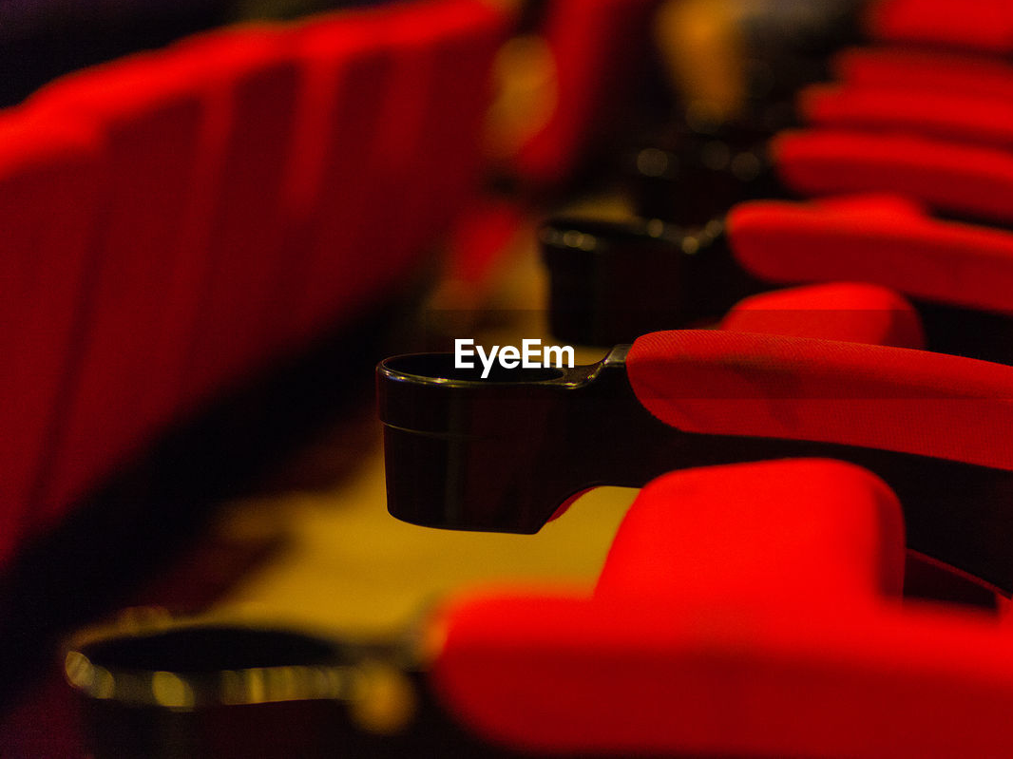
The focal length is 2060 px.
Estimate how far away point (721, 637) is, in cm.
76.9
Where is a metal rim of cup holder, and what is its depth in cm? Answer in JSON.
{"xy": [202, 684], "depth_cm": 81.0}
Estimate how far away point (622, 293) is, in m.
1.391
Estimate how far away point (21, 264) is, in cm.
122.2
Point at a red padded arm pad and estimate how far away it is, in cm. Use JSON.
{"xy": [863, 395], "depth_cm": 102.0}
